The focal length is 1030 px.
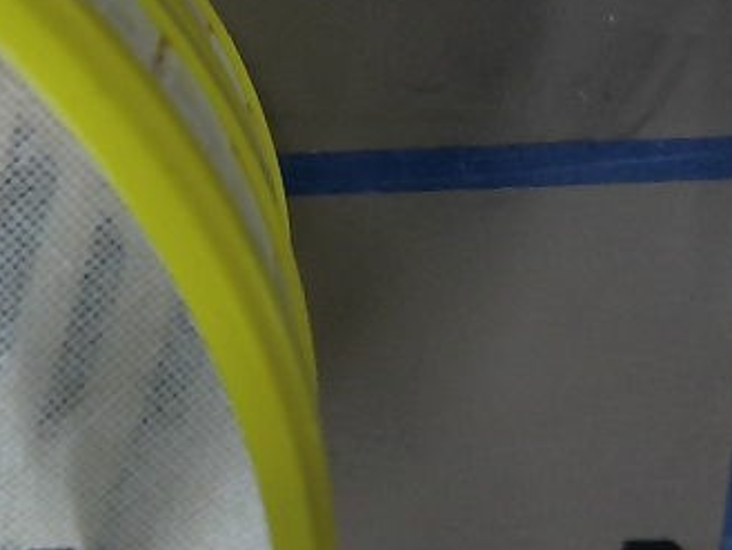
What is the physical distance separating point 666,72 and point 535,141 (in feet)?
0.103

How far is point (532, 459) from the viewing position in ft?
0.857

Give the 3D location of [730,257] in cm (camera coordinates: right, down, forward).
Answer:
(8.4, -0.4, 24.6)

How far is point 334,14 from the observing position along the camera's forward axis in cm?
21.2

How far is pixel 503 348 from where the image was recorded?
248 mm

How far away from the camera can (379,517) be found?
0.263 m

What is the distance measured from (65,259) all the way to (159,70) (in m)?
0.040

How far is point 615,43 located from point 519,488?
111 mm

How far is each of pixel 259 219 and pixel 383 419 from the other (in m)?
0.145

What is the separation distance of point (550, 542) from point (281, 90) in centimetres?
13.5

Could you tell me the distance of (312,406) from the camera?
4.83 inches

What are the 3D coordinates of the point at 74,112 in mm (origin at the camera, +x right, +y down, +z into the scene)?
(-28, -16, 96)

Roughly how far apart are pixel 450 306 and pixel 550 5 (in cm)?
7.1

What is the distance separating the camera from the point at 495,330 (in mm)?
246

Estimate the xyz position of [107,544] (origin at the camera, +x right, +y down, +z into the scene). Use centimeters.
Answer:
(-3.8, 4.0, 15.2)

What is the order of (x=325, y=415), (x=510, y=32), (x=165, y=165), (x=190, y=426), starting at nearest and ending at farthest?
1. (x=165, y=165)
2. (x=190, y=426)
3. (x=510, y=32)
4. (x=325, y=415)

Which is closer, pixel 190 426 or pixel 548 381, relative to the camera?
pixel 190 426

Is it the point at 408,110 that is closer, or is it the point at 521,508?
the point at 408,110

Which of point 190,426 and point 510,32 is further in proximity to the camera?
point 510,32

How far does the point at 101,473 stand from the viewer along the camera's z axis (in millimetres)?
148

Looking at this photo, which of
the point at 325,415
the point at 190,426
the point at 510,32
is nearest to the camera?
the point at 190,426

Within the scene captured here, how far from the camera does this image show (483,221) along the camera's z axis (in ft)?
0.770

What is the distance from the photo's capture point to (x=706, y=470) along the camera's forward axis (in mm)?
268
